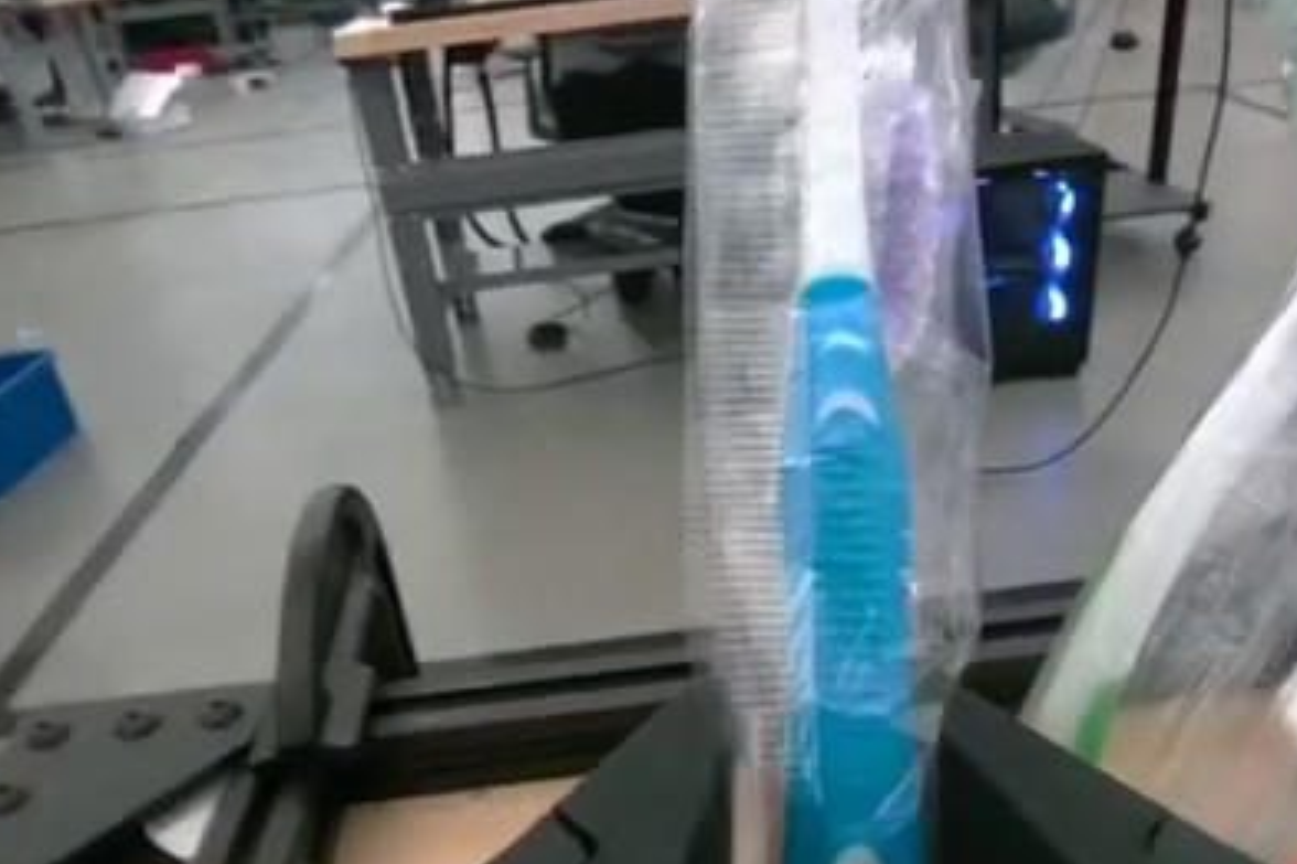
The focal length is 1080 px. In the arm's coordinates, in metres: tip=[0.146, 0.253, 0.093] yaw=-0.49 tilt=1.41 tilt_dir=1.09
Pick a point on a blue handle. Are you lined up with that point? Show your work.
Blue handle: pixel (838, 484)
Going straight down, the gripper lands at: (812, 714)
Gap right in the picture ≈ 0.002 m
Gap up in the picture ≈ -0.001 m
Picture right, in the arm's axes = (cos(yaw), sin(yaw)) = (cos(-0.49), sin(-0.49)) = (0.882, -0.471)
Picture up, in the arm's axes = (-sin(yaw), cos(yaw)) = (0.471, 0.882)
Move = gap right * picture right + gap up * picture up = 0.002 * (0.882, -0.471) + (-0.001) * (0.471, 0.882) = (0.001, -0.002) m
Target = tip + move = (0.146, 0.253) + (0.001, -0.002) = (0.147, 0.251) m
Length of the move = sqrt(0.001^2 + (-0.002)^2) = 0.002 m
Lined up (within 0.02 m)? 0.002 < 0.02, so yes
